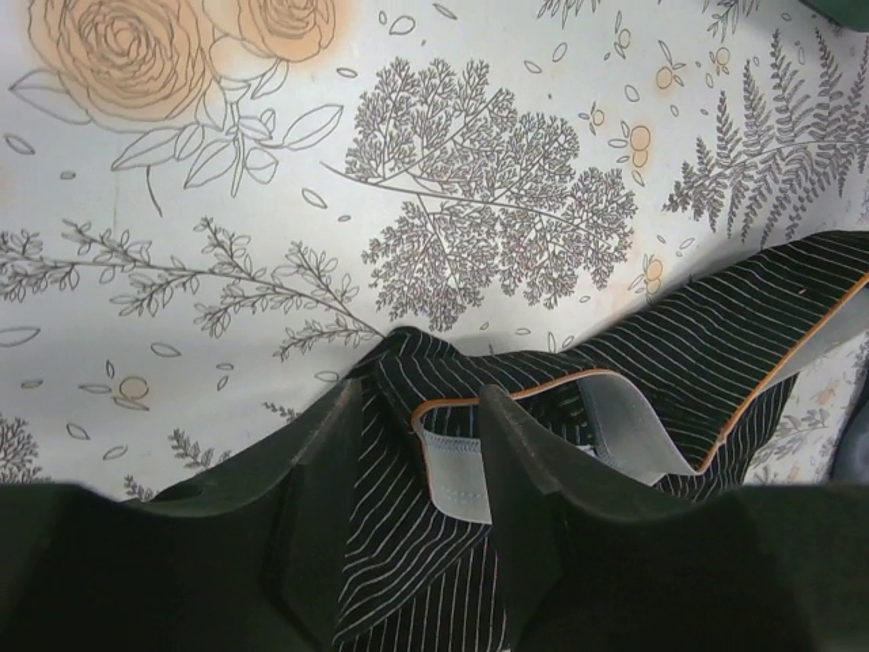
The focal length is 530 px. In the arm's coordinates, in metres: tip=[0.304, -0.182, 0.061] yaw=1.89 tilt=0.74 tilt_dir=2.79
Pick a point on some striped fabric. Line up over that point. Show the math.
Striped fabric: pixel (704, 352)
Going straight down, the gripper lands at: (373, 359)
Offset right in the picture ≈ 0.161 m
Offset up in the picture ≈ -0.023 m
Picture right, in the arm's axes = (cos(yaw), sin(yaw)) = (cos(1.89), sin(1.89)) = (-0.314, 0.949)
Picture up, in the arm's axes = (-sin(yaw), cos(yaw)) = (-0.949, -0.314)
Move = offset right × picture right + offset up × picture up = 0.161 × (-0.314, 0.949) + (-0.023) × (-0.949, -0.314) = (-0.029, 0.160) m
Target = tip + move = (0.304, -0.182) + (-0.029, 0.160) = (0.275, -0.022) m
Distance to move = √((-0.029)² + 0.160²) = 0.163 m
Already lined up (within 0.02 m)? 0.163 ≥ 0.02, so no
